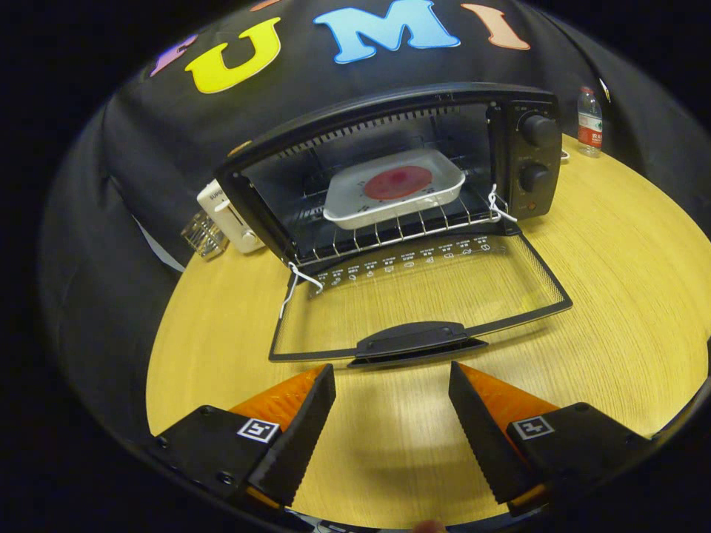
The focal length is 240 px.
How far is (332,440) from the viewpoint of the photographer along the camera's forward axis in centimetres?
14.2

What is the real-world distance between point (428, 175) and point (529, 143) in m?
0.116

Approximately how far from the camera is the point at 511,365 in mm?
137

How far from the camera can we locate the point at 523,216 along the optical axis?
0.668 ft

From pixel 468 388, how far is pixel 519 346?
0.285 ft

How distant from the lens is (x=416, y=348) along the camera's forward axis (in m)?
0.143

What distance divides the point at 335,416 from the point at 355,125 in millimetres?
260

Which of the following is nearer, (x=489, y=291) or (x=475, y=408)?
(x=475, y=408)

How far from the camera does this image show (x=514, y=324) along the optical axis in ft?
0.415

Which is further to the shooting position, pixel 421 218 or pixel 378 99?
pixel 421 218

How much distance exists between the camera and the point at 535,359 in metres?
0.131

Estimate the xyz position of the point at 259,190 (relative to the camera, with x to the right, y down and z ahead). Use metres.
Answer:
(-0.096, -0.083, 0.208)

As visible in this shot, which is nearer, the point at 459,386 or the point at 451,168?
the point at 459,386

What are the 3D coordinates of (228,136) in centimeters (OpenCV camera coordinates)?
(-37.7, -40.8, 49.1)

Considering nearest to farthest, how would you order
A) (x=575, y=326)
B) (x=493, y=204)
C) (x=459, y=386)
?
1. (x=459, y=386)
2. (x=575, y=326)
3. (x=493, y=204)

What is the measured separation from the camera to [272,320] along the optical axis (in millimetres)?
256

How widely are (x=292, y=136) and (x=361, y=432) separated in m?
0.267

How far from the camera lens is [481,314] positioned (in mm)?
177

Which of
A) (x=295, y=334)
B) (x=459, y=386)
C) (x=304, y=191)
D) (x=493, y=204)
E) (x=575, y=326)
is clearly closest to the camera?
(x=459, y=386)

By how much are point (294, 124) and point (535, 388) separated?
11.65 inches

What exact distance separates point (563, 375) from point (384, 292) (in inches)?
7.43

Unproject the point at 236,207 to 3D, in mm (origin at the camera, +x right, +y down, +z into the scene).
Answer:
(-117, -64, 204)

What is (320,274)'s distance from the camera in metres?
0.251
